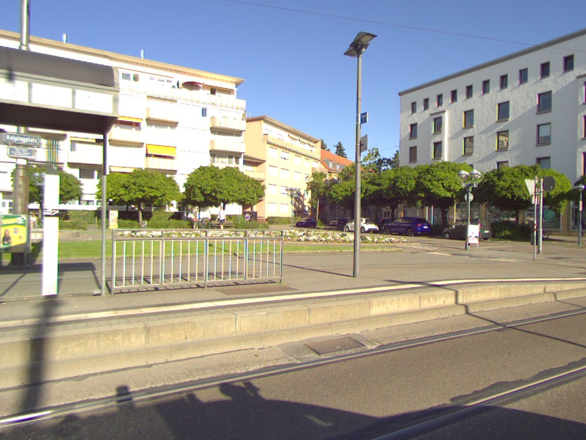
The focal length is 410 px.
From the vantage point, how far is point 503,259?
14294mm

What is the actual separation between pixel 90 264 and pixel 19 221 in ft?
6.53

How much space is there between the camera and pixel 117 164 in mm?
46174

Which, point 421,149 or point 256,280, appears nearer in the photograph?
point 256,280

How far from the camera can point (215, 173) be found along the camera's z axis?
34.7m

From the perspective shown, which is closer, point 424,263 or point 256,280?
point 256,280

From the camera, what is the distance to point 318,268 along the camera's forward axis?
9426mm

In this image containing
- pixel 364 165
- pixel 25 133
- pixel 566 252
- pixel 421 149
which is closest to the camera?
pixel 25 133

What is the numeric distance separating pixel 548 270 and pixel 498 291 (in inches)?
189

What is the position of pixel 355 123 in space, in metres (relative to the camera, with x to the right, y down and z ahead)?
(1.28, -1.89, 8.37)

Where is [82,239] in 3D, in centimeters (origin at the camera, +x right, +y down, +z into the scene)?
(-831, 73, 1641)

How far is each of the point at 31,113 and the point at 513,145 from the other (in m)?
45.1

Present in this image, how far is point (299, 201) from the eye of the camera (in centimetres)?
7381

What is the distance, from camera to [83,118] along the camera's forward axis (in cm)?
579

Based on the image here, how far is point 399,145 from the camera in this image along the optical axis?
55783 mm

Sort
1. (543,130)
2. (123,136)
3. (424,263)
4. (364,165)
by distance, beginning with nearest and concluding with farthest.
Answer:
(424,263), (543,130), (123,136), (364,165)

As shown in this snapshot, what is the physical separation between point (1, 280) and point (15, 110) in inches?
121

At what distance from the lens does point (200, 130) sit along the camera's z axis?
169 ft

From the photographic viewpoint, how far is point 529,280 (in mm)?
7944

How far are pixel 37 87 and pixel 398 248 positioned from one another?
16295mm

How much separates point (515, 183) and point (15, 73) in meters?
32.4

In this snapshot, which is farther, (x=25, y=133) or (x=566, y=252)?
(x=566, y=252)

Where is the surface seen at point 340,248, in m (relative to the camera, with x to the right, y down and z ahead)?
(2.01, 1.15, 17.24)
